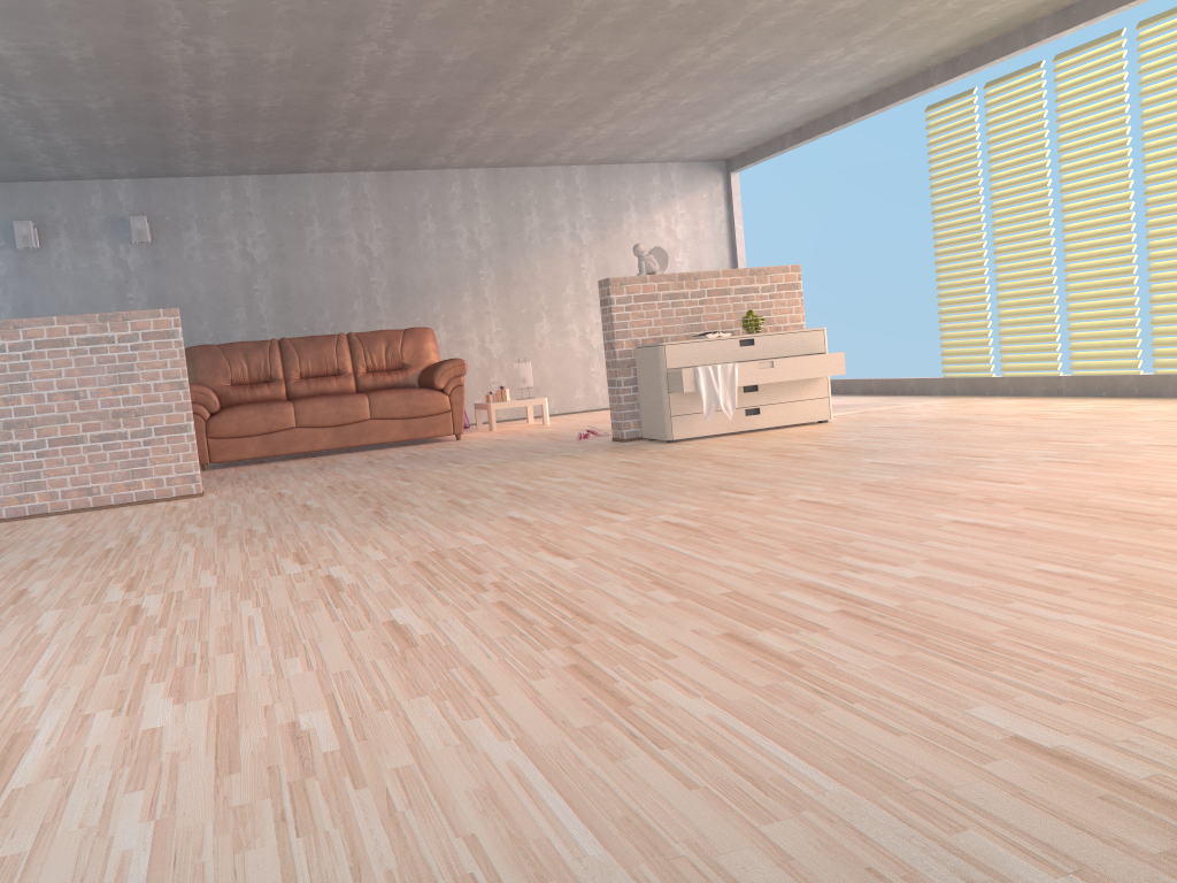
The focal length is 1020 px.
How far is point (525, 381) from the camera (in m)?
9.124
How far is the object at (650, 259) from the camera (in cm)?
668.1
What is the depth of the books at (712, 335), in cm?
644.8
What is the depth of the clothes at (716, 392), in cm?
606.6
